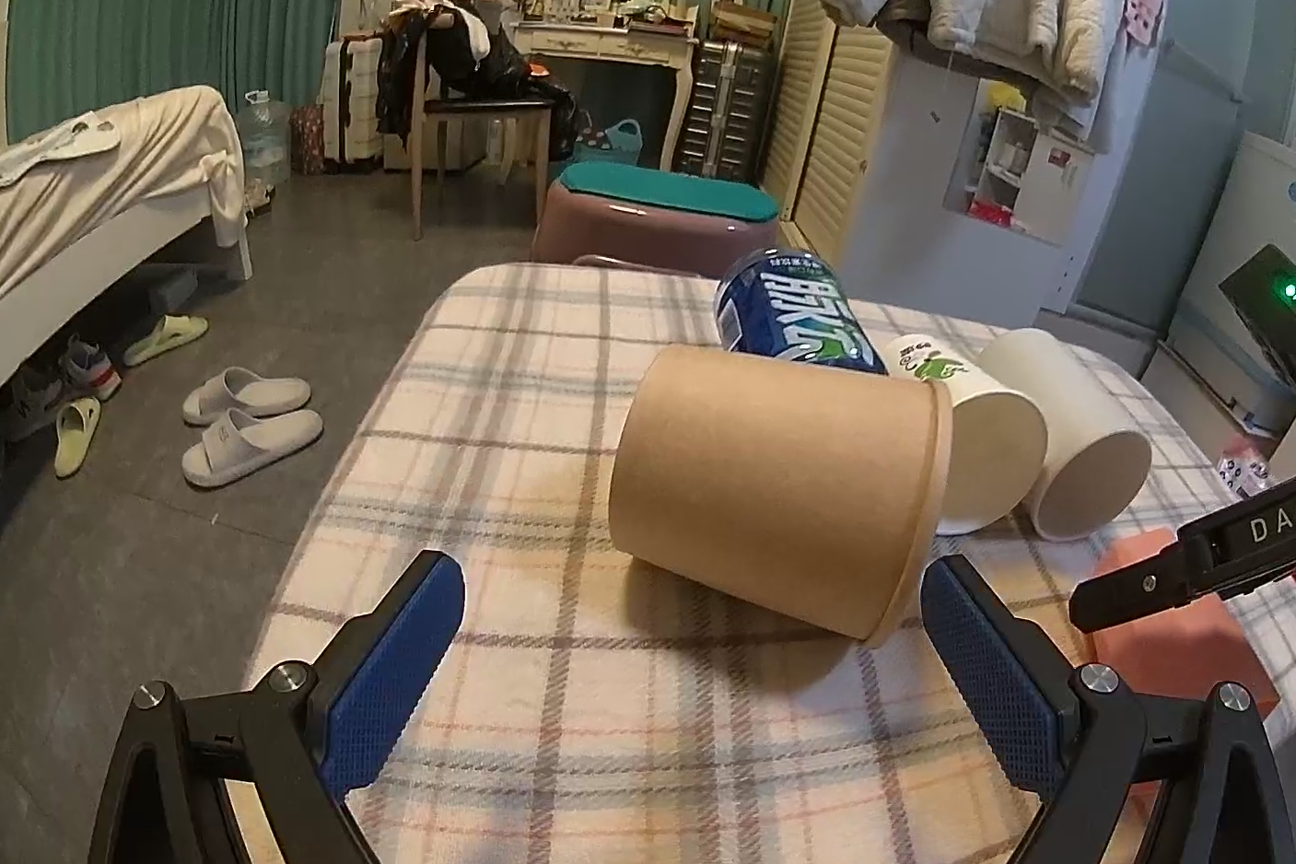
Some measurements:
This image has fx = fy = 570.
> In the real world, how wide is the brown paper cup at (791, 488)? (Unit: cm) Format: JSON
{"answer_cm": 8.6}
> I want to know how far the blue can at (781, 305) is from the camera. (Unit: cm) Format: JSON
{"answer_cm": 23.5}
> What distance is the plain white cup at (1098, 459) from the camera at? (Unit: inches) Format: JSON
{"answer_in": 8.0}
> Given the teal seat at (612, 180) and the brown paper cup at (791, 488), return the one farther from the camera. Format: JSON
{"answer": "teal seat"}
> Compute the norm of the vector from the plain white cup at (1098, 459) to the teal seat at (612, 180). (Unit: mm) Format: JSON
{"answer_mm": 695}
